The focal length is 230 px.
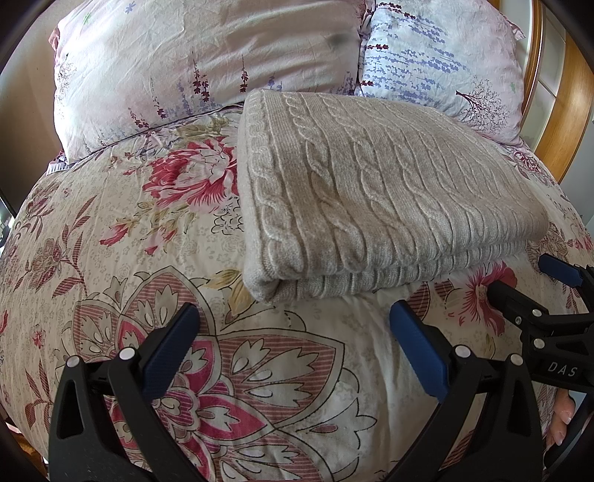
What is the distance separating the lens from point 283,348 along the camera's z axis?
0.332 ft

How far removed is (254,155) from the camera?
0.380 feet

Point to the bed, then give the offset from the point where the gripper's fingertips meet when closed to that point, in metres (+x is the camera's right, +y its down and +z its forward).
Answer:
[111, 259], offset (-0.140, -0.021, 0.002)

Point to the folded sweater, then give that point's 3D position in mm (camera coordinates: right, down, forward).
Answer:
(371, 193), at (40, -26, 115)

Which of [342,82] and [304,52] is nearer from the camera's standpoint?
[304,52]

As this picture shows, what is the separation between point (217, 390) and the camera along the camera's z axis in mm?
87

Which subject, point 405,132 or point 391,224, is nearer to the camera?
point 391,224

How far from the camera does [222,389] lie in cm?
8.7

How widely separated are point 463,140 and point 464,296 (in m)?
0.145

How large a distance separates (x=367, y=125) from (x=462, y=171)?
0.255 ft

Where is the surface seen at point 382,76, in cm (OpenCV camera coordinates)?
(12.4, -23.8, 24.5)

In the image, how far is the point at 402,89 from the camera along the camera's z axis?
9.77 inches

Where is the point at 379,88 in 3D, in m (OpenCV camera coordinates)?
(0.121, -0.223, 0.259)

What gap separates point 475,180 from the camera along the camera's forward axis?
124mm

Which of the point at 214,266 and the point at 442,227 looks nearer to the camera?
the point at 442,227

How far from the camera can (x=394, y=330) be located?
10.1 centimetres

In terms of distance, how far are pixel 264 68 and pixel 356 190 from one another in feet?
0.765

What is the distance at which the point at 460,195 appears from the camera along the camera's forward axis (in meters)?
0.114

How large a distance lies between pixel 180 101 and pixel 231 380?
0.309m
